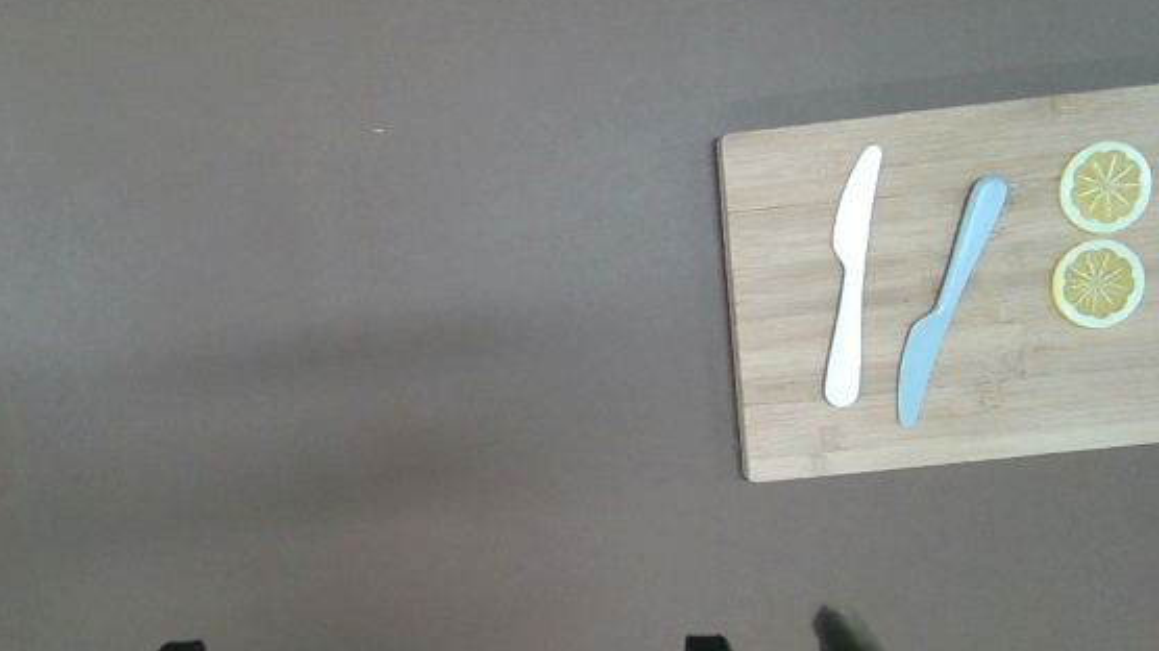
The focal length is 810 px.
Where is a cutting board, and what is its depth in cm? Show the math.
Pixel: (797, 291)
Edges: (936, 112), (968, 459)
Size in the image = √((968 - 936)² + (459 - 112)²) = 348 px
Physical size ≈ 23.6 cm
Distance = focal length · physical size / size in the image = 810 · 23.6 / 348 = 54.9 cm
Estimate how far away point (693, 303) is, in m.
0.560
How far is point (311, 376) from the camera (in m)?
0.576
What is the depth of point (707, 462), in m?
0.571
